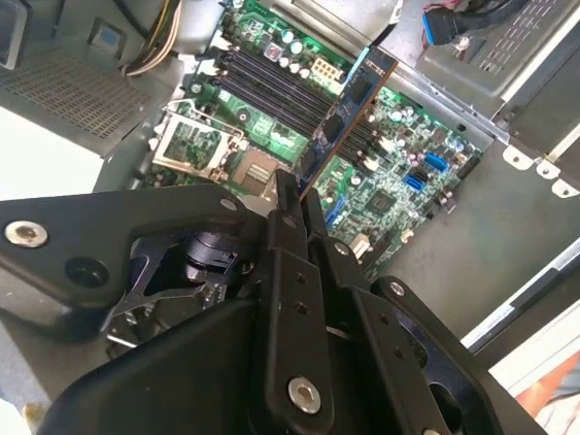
1. Of point x=368, y=91 and point x=573, y=166, which sits deeper in the scene?
Point x=573, y=166.
2. What's the camera depth reading for point x=579, y=302?
221 mm.
3. is the camera less than 500 mm away from point x=71, y=65
True or false?
True.
